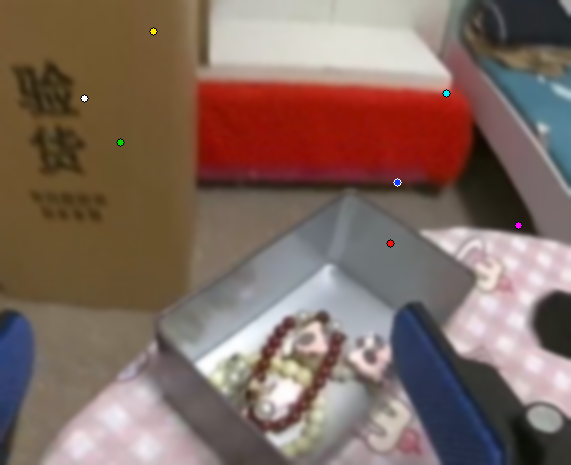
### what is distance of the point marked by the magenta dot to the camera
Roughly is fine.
146 centimetres.

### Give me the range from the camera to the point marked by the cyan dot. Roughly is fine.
127 centimetres.

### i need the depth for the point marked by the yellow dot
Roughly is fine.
68 centimetres.

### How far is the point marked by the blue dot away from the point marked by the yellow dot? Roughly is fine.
93 centimetres.

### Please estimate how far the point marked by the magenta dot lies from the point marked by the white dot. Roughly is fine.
127 centimetres.

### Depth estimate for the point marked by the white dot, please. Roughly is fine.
75 centimetres.

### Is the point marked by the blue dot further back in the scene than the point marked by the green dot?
Yes.

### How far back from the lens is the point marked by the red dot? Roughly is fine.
30 centimetres.

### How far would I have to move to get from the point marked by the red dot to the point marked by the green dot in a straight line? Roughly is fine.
64 centimetres.

